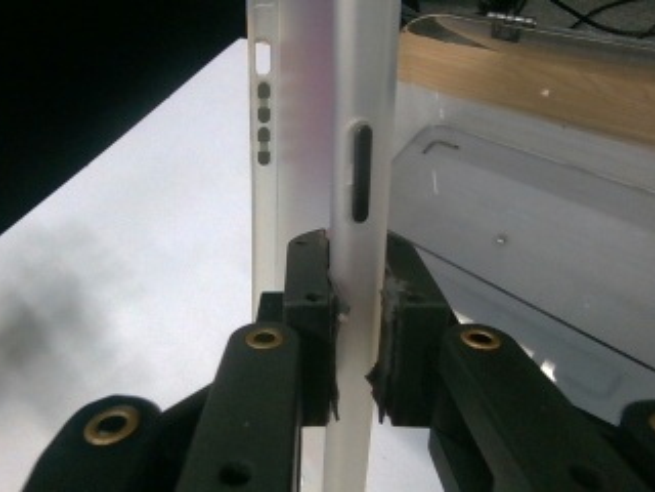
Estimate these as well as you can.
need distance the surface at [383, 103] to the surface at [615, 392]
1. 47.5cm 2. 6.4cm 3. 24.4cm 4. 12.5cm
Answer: 3.
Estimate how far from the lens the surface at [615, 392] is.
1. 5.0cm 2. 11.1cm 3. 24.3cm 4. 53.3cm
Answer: 3.
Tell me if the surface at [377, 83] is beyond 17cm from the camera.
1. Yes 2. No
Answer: 2.
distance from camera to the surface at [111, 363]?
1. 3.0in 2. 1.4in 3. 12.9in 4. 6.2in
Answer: 3.
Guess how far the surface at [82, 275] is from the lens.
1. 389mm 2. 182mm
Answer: 1.
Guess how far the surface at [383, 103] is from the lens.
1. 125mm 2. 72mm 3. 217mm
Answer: 2.
